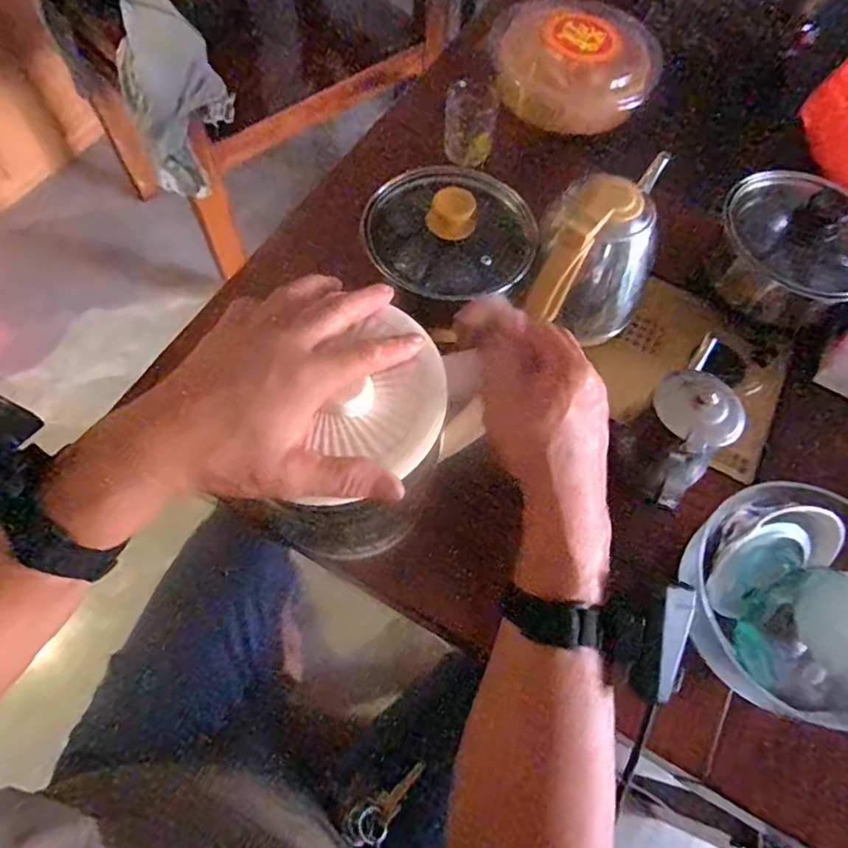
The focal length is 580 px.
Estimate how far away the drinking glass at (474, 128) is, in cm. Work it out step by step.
Edge pixels: (476, 81), (462, 167)
Physical size ~ 10.3 cm
Apparent size = sqrt((476 - 462)**2 + (167 - 81)**2) = 87 px
Depth = focal length * physical size / apparent size = 580 * 10.3 / 87 = 68.7 cm
